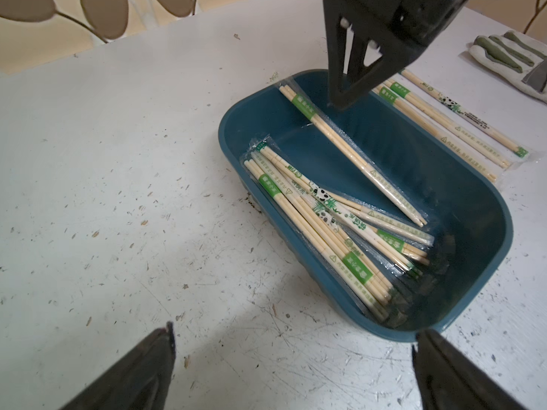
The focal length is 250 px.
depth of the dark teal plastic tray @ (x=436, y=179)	24.2 centimeters
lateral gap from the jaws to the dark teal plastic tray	right: 13.7 centimeters
